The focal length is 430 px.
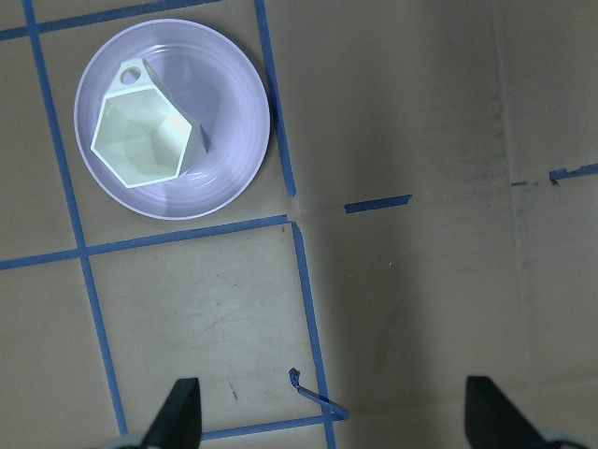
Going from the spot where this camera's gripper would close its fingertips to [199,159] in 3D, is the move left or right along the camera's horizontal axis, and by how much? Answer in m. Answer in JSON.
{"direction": "left", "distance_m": 0.115}

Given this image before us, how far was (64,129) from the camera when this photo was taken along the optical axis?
465mm

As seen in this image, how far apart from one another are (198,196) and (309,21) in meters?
0.22

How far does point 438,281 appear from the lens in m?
0.48

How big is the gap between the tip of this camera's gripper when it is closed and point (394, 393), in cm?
37.9

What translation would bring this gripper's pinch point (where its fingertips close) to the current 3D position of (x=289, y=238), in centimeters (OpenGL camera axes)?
(-2.7, 4.3, -31.7)

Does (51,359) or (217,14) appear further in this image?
(51,359)

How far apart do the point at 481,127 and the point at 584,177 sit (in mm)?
125

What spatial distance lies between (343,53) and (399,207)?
172 mm

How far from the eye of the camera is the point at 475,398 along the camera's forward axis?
0.14 metres

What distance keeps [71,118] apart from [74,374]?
29.2 centimetres

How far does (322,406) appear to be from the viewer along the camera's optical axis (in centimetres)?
50.3

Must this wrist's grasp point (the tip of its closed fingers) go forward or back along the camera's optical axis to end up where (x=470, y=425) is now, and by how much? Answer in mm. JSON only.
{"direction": "back", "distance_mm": 18}

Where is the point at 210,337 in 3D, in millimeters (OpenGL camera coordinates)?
(-105, -129, -494)

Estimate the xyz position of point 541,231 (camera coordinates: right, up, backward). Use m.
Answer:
(0.261, -0.008, -0.473)

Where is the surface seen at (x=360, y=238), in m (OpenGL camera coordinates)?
(0.063, -0.016, -0.477)

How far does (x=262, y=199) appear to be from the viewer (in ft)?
1.55

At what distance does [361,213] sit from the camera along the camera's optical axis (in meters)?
0.47

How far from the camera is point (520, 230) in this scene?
0.47m

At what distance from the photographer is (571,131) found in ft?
1.50

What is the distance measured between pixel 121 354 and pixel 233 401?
14.0 cm

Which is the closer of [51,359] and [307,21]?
[307,21]

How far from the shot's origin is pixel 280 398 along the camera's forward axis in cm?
50.3

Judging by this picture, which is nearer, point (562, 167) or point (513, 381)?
point (562, 167)

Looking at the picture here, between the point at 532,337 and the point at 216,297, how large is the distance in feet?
1.18
